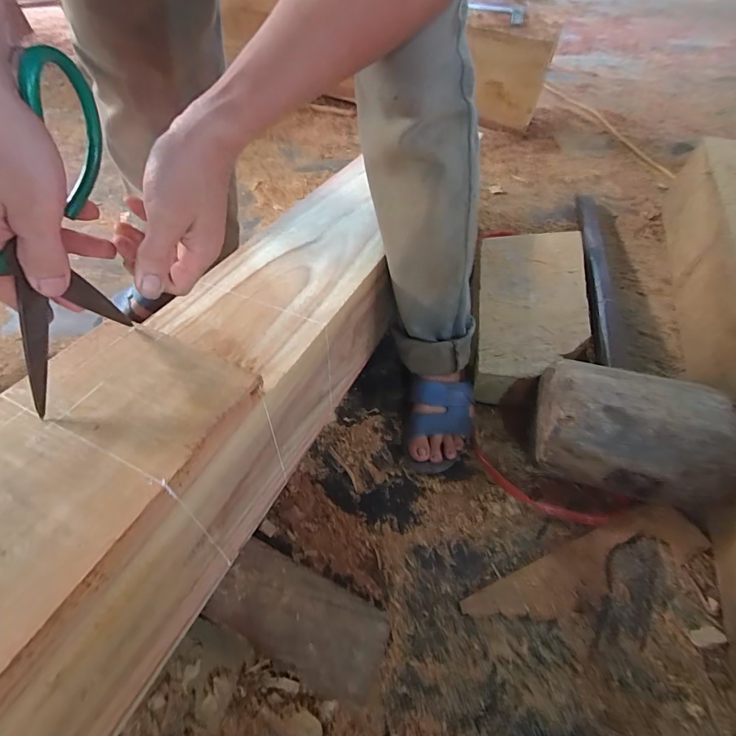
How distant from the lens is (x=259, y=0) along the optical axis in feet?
3.97

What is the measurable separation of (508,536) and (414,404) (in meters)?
0.22

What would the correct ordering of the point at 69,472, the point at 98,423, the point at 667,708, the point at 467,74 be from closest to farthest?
the point at 69,472, the point at 98,423, the point at 467,74, the point at 667,708

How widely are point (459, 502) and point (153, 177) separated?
1.666 feet

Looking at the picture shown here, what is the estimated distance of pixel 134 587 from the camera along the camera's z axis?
11.78 inches

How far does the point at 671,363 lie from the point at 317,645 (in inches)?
27.27

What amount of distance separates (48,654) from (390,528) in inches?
14.94

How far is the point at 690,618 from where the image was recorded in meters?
0.47

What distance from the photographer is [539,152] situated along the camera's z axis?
1151 mm

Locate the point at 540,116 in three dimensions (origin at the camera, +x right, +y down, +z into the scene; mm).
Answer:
(583, -848, 1360)

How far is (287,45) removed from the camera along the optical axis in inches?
11.33

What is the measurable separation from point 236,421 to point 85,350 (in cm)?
16.5

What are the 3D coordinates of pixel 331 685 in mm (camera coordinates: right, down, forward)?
(-34, 295, 375)

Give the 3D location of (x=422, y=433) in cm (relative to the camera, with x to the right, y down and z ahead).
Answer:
(8.1, 9.7, 60.2)

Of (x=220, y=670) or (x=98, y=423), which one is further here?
(x=220, y=670)

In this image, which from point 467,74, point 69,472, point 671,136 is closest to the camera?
point 69,472

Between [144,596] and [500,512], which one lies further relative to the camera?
[500,512]

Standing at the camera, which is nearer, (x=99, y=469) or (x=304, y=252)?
(x=99, y=469)

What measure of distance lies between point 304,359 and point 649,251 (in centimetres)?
78.8

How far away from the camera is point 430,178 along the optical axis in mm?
430

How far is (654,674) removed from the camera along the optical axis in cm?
44.0

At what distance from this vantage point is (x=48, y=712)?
261 millimetres

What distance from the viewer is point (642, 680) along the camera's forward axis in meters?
0.44
